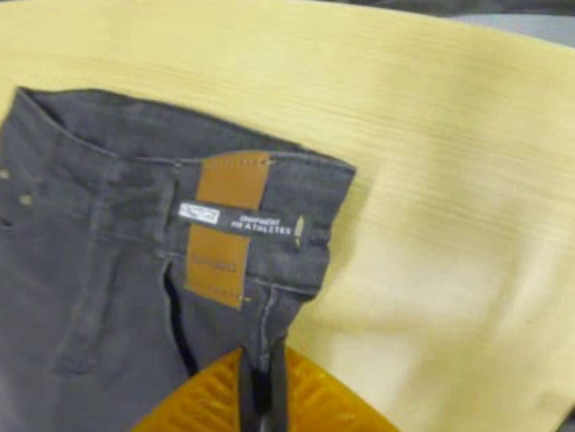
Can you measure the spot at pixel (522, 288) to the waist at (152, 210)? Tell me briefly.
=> Estimated: 19.7 cm.
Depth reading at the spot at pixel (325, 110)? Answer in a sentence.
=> The spot at pixel (325, 110) sits about 20.6 cm away.
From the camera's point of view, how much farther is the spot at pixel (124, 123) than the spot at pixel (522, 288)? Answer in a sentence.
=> It's 7.5 cm deeper.
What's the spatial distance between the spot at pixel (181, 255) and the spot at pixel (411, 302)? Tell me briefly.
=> About 11.9 cm, straight-line.
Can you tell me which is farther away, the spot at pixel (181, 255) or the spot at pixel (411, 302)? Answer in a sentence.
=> The farther one is the spot at pixel (181, 255).
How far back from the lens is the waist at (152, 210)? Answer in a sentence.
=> I'd estimate 23.0 cm.
